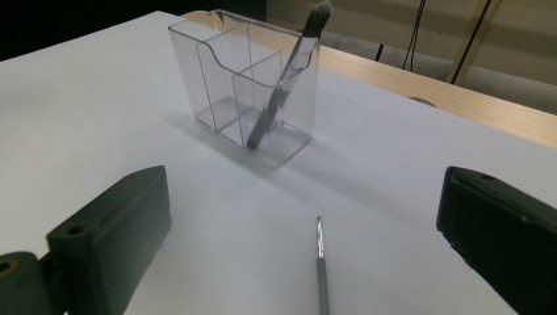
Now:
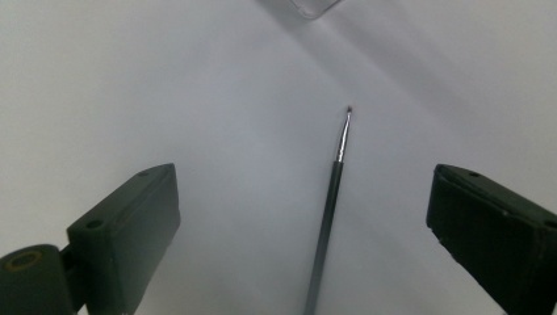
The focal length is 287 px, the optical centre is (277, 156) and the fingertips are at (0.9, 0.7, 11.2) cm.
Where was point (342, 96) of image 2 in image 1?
[310, 210]
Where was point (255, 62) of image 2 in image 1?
[239, 199]
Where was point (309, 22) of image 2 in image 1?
[275, 170]
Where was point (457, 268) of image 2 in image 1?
out of view
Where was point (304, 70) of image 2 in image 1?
[277, 198]
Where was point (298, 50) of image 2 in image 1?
[271, 187]
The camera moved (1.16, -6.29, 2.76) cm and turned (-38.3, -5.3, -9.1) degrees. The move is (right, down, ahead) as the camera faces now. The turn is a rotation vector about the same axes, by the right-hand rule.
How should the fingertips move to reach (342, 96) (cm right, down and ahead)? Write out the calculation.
Match in image 1: (310, 210)
Lens distortion: small
Without the rotation = (310, 210) rotated by (38.3, 5.3, 9.1) degrees = (350, 14)
Disparity in y = 14 - 96 = -82 px
Pixels from centre = 14 - 156 = -142 px
Depth = (focal length * move down - pixels from centre * move ahead) / disparity = (287 * (-6.29) - (-142) * 2.76) / (-82) = (-1805.23 - (-391.92)) / (-82) = -1413.31 / (-82) = 17.2 cm
Right of the camera = (x - centre x) * depth / focal length = (342 - 277) * 17.2 / 287 = 3.9 cm
Down from the camera = (y - centre y) * depth / focal length = (96 - 156) * 17.2 / 287 = -3.6 cm
From the fingertips = (right, down, depth) - fingertips = (3.9, -3.6, 17.2) - (0.9, 0.7, 11.2) = (3.0, -4.3, 6.0) cm
Between the fingers? no
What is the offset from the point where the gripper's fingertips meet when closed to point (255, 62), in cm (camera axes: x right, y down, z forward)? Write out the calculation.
Match in image 1: (239, 199)
Lens distortion: small
Without the rotation = (239, 199) rotated by (38.3, 5.3, 9.1) degrees = (273, -13)
Disparity in y = -13 - 62 = -75 px
Pixels from centre = -13 - 156 = -169 px
Depth = (focal length * move down - pixels from centre * move ahead) / disparity = (287 * (-6.29) - (-169) * 2.76) / (-75) = (-1805.23 - (-466.44)) / (-75) = -1338.79 / (-75) = 17.9 cm
Right of the camera = (x - centre x) * depth / focal length = (255 - 277) * 17.9 / 287 = -1.4 cm
Down from the camera = (y - centre y) * depth / focal length = (62 - 156) * 17.9 / 287 = -5.9 cm
From the fingertips = (right, down, depth) - fingertips = (-1.4, -5.9, 17.9) - (0.9, 0.7, 11.2) = (-2.3, -6.6, 6.7) cm
Between the fingers? no
